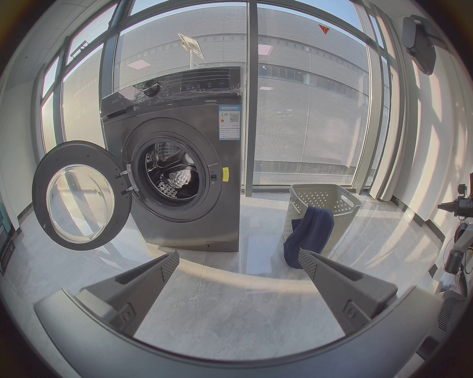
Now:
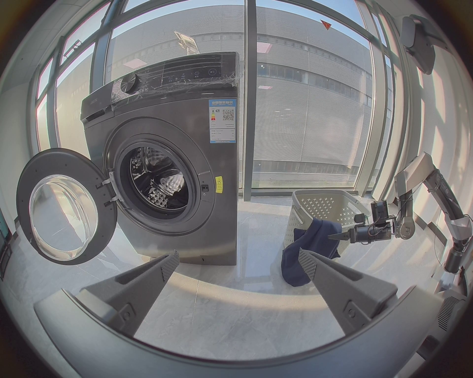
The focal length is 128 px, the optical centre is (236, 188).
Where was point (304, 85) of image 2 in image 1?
[304, 86]
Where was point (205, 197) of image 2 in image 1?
[213, 186]
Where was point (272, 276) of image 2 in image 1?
[271, 262]
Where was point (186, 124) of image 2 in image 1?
[200, 124]
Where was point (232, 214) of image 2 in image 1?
[236, 201]
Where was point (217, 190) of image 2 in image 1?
[224, 179]
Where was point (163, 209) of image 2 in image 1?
[174, 199]
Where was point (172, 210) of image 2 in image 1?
[182, 199]
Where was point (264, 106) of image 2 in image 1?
[266, 107]
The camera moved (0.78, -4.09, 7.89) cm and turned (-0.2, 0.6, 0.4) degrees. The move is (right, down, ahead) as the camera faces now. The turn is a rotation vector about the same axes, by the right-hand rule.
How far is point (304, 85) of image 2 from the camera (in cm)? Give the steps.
In image 1: (304, 86)
Lens distortion: too large to triangulate
Depth by eye: about 83.5 cm
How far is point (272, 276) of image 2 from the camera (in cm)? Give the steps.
In image 1: (271, 262)
Lens distortion: too large to triangulate
Depth by eye: about 55.2 cm
